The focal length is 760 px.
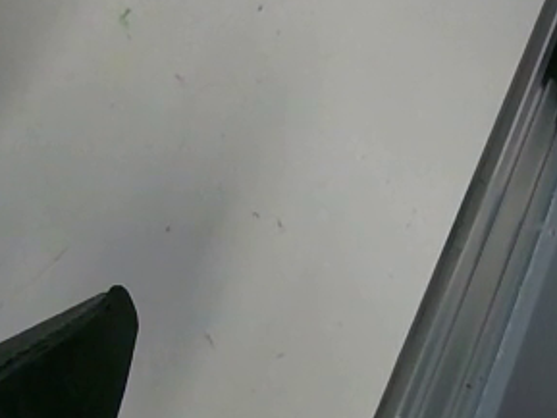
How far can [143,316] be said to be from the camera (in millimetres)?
293

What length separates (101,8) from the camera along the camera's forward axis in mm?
276

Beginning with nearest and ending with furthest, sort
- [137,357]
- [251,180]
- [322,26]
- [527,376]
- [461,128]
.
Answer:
[137,357], [251,180], [322,26], [461,128], [527,376]

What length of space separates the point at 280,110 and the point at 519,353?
0.808 ft

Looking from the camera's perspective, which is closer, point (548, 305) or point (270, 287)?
point (270, 287)

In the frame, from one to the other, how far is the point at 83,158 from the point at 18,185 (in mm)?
25

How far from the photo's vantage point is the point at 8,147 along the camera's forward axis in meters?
0.257

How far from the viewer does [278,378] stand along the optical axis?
0.339m

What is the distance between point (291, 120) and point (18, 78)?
0.120m

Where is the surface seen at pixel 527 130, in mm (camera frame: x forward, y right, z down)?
(466, 158, -50)

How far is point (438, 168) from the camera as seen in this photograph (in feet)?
1.340

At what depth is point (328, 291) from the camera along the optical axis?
1.170ft

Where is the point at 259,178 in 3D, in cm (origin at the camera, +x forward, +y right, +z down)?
(32.6, -0.7, -1.3)

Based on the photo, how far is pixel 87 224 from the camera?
0.276 metres

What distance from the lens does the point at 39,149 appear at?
264mm

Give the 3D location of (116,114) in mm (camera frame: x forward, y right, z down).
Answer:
(282, -57, -34)

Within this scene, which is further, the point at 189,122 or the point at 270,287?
the point at 270,287

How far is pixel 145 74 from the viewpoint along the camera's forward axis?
0.947 ft

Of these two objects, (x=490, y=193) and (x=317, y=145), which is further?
(x=490, y=193)

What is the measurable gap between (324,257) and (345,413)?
3.16 inches

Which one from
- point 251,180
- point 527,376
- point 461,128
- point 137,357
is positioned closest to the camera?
point 137,357

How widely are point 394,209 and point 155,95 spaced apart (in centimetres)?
14.7

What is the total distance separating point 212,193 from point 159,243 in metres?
0.031
